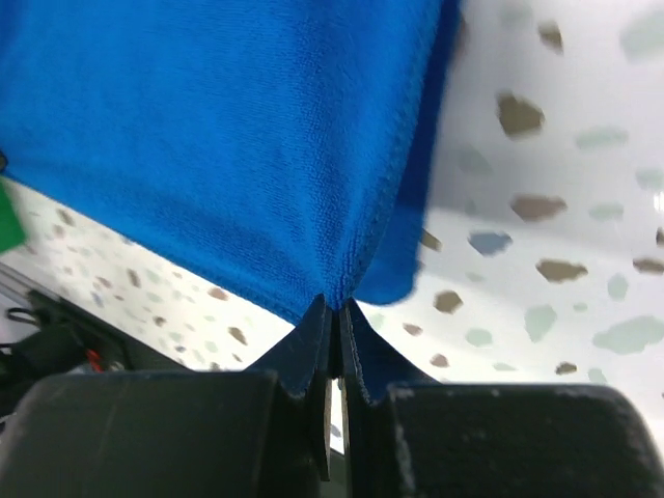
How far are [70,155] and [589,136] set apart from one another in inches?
10.76

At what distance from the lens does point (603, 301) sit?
0.17 metres

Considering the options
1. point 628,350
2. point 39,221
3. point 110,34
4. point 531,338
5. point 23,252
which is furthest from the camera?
point 23,252

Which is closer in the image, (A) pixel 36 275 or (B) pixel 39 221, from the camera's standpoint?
(B) pixel 39 221

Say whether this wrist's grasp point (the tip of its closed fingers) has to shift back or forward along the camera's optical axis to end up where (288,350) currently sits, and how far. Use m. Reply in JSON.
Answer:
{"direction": "back", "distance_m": 0.058}

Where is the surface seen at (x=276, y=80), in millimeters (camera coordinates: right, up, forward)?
(-30, 81, 189)

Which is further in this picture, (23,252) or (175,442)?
(23,252)

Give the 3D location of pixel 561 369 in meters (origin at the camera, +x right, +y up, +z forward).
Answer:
(0.109, -0.056, 0.199)

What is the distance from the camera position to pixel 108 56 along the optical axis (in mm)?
226

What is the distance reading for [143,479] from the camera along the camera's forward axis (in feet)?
0.10

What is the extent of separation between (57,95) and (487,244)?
10.31 inches

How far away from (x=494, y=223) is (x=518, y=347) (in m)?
0.07

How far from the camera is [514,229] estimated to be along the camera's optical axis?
18.0 centimetres

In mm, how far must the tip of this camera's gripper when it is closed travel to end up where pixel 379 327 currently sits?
105

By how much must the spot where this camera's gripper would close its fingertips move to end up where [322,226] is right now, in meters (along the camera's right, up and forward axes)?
(-0.006, 0.029, 0.015)

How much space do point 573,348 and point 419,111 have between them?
131 millimetres

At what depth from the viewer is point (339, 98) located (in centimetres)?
17.5

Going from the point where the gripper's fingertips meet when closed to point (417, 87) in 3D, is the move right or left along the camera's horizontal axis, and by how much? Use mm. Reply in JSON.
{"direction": "right", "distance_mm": 33}

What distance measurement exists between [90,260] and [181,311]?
0.428ft

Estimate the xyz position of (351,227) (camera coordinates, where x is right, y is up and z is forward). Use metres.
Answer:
(0.004, 0.010, 0.154)

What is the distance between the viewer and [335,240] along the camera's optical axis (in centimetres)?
15.7

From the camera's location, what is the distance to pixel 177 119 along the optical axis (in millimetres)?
213

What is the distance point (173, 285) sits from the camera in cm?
35.0

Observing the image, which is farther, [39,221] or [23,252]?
[23,252]

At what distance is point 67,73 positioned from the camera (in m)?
0.24

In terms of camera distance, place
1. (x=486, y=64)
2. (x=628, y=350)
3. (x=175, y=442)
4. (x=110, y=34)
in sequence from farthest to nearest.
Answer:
(x=110, y=34)
(x=628, y=350)
(x=486, y=64)
(x=175, y=442)

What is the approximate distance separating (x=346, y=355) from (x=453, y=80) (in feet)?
0.42
